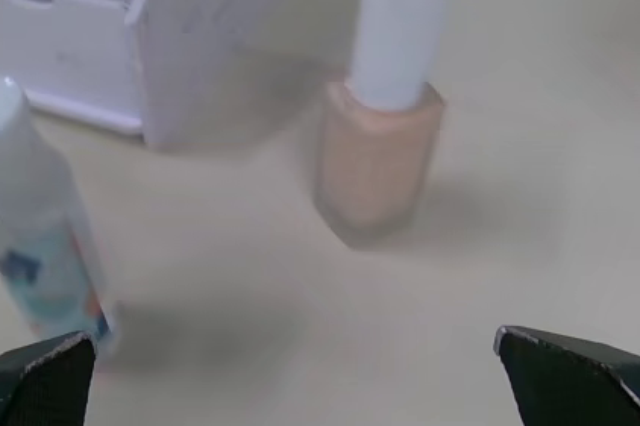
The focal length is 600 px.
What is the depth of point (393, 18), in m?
0.170
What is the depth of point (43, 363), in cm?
7.9
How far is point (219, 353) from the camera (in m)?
0.220
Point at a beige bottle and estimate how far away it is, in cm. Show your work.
Position in the image: (385, 111)
Edge pixels: (328, 87), (441, 100)
Span in pixels = sqrt((441 - 328)**2 + (100 - 87)**2) = 114 px
Actual span ~ 3.8 cm
Depth = focal length * actual span / span in pixels = 600 * 3.8 / 114 = 20.0 cm
